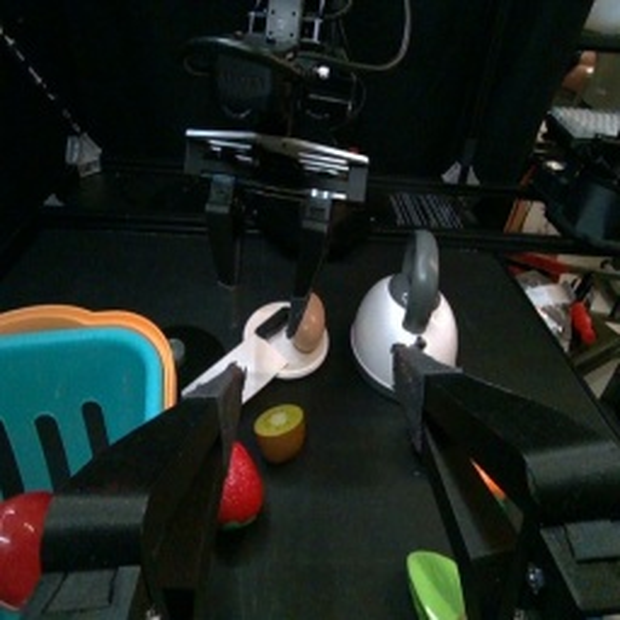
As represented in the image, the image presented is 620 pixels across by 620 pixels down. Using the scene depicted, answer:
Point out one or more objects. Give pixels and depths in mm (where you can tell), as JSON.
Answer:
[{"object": "tomato", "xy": [238, 485], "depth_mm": 322}, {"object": "teal basket", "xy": [61, 400]}, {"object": "silver kettle", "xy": [408, 328]}]

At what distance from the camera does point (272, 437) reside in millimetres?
372

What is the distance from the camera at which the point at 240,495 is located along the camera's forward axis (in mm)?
322
